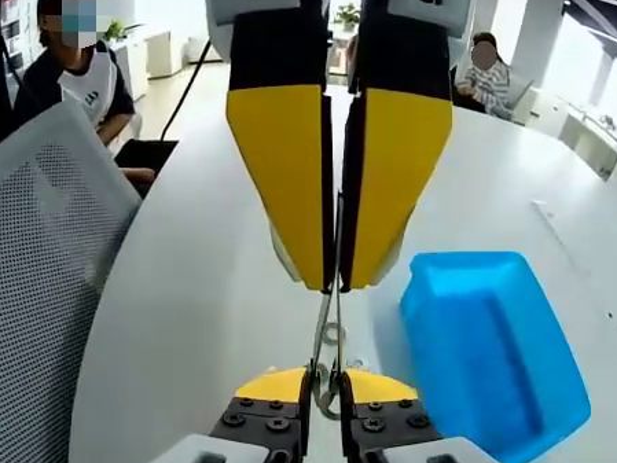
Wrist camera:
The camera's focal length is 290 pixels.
How much distance separates the camera from the point at (x=113, y=366)? Answer: About 168 millimetres
How much distance separates the camera from the point at (x=226, y=393)? Answer: About 170 millimetres
How much distance separates the camera from the point at (x=335, y=247)? Answer: About 70 millimetres
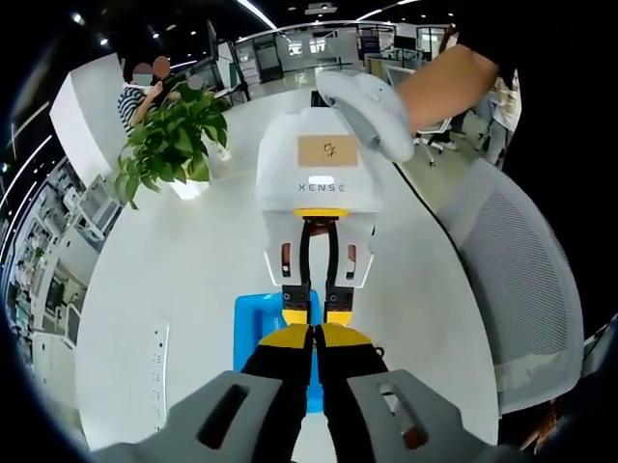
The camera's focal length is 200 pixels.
How much distance separates the camera from the container seen at (x=249, y=334)? Answer: About 272 millimetres
How much distance separates the camera from the point at (x=411, y=112)? Answer: About 160 millimetres
How much distance separates the camera from the point at (x=269, y=84)? Answer: About 4459 millimetres
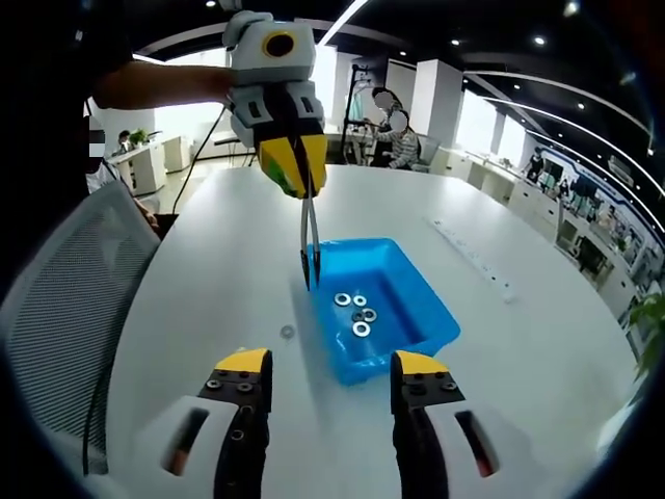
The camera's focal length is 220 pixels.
How much distance separates the camera from the point at (x=218, y=290)? Answer: About 255 millimetres
How much distance separates the camera from the point at (x=275, y=214)? Answer: About 433 millimetres
How much distance separates the camera from the point at (x=376, y=106)? Answer: About 1899 millimetres
